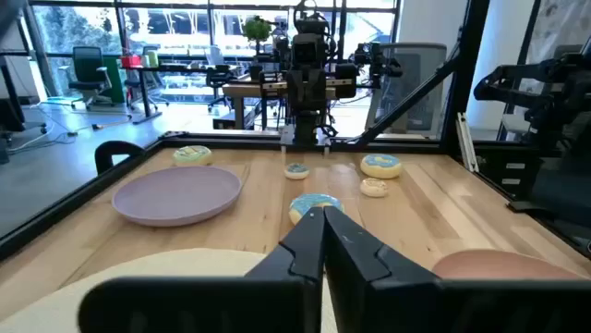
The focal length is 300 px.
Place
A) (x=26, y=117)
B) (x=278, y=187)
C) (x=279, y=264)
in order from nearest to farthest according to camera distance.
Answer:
(x=279, y=264), (x=278, y=187), (x=26, y=117)

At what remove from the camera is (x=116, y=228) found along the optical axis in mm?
418

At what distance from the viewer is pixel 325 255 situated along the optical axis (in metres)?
0.089

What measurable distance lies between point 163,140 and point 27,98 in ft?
15.546

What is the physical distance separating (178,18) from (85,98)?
2.006 meters

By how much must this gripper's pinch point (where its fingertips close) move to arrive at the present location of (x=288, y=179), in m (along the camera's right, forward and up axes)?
(-0.028, 0.479, 0.000)

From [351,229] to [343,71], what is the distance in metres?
0.531

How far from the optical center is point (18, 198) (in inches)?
93.28

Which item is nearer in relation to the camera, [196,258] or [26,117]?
[196,258]

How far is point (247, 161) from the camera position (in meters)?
0.684

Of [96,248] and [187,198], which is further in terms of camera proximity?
[187,198]

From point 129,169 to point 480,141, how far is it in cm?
85.3

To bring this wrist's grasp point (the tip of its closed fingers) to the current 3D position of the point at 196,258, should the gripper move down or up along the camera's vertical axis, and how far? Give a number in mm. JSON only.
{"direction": "down", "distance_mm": 87}

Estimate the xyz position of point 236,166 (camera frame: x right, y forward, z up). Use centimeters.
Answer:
(-13.0, 64.5, 0.7)

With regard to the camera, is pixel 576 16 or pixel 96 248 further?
pixel 576 16

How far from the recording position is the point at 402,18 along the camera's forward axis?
3652 mm

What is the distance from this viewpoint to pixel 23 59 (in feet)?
13.048

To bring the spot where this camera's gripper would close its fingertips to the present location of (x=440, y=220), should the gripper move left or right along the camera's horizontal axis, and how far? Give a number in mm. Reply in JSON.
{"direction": "right", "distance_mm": 210}

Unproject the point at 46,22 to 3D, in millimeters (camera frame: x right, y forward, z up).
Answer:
(-3527, 4165, 2070)

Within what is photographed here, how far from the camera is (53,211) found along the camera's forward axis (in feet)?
1.399

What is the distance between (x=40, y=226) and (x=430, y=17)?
4247 millimetres

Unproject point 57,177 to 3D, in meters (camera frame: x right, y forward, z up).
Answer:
(-2.239, 2.763, -0.066)

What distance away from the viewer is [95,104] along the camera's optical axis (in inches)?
182.46

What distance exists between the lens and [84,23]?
13.712 feet

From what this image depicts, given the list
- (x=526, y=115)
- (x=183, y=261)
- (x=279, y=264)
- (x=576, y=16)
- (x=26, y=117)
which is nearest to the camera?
(x=279, y=264)

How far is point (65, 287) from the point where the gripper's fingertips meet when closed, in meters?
0.339

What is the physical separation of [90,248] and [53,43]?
5.428m
